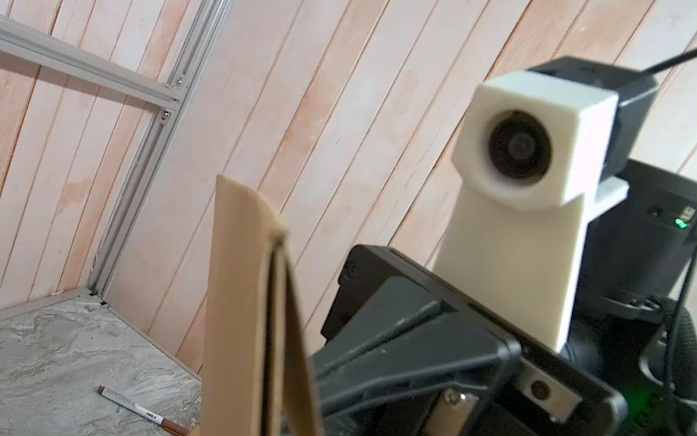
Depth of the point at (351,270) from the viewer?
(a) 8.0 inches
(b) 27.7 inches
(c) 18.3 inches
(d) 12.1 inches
(a)
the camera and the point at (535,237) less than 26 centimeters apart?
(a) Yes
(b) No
(a)
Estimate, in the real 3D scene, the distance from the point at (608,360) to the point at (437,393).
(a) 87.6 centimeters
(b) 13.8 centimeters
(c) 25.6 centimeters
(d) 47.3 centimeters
(b)
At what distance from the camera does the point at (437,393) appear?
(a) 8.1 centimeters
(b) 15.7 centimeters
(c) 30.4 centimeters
(b)
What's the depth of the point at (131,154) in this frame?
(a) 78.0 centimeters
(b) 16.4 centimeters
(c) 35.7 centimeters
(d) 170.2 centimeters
(a)
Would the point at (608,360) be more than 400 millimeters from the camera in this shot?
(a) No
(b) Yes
(a)
